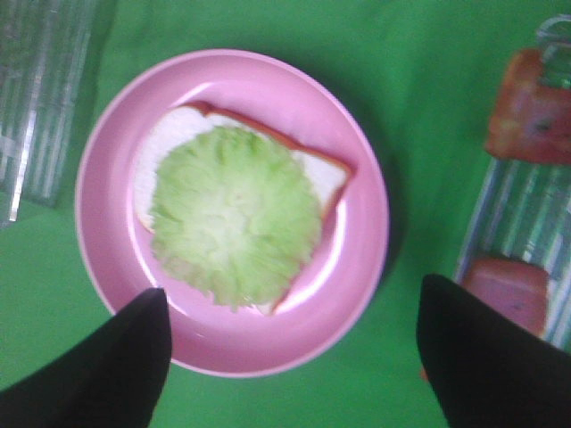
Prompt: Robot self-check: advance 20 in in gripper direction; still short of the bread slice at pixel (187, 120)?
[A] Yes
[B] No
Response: B

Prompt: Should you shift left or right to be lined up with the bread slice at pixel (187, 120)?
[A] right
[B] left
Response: B

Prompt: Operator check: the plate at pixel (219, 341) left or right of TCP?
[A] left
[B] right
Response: A

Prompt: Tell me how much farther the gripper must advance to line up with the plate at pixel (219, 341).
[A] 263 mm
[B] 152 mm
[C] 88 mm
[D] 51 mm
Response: B

